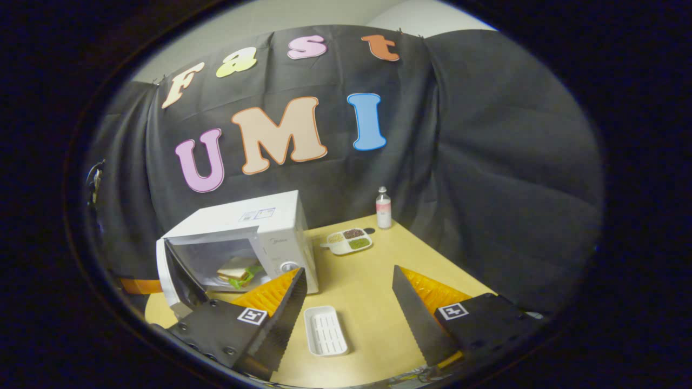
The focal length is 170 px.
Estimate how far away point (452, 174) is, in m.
0.72
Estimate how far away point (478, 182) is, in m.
0.60
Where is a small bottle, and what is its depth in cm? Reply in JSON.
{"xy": [383, 201], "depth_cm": 62.7}
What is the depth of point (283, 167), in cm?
64.0
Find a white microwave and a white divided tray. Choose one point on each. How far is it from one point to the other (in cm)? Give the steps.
White microwave: pixel (251, 228), depth ≈ 30.0 cm
White divided tray: pixel (339, 247), depth ≈ 57.5 cm
Offset in the image plane ≈ 20.6 cm
Depth offset = 57.5 - 30.0 = 27.5 cm
Straight-line distance = √(offset in the image plane² + depth offset²) = √(20.6² + 27.5²) = 34.4 cm
